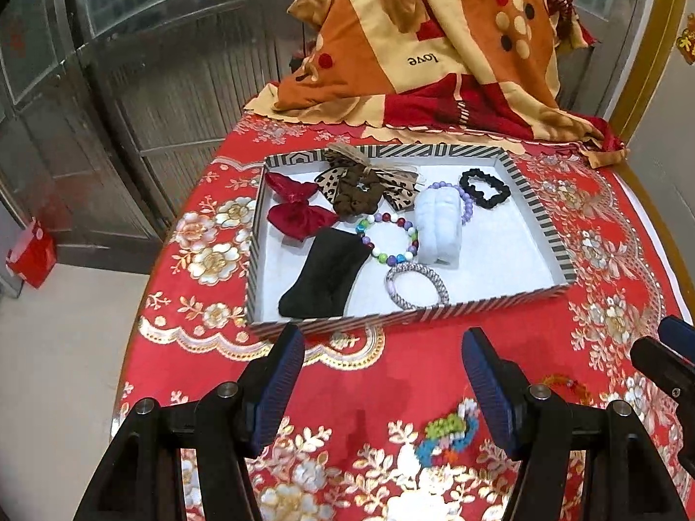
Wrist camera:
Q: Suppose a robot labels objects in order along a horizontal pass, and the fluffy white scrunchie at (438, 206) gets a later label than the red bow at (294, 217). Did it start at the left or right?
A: left
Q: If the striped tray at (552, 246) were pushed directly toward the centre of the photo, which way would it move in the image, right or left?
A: left
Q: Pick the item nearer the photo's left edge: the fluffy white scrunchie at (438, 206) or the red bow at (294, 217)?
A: the red bow
